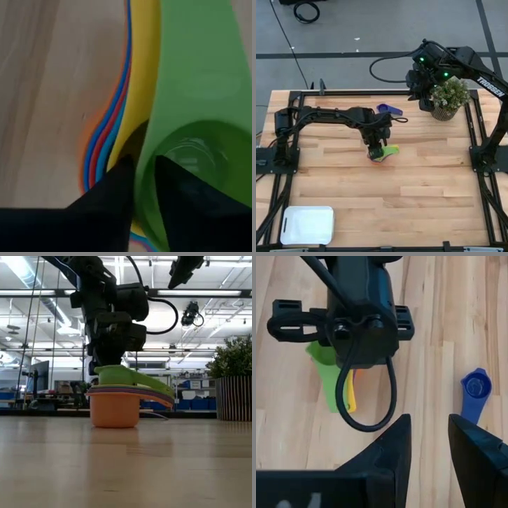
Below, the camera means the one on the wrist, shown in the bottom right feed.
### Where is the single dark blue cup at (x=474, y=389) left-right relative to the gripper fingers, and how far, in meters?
right by 0.112 m

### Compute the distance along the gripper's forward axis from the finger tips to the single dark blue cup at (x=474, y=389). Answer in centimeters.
roughly 31.5 cm

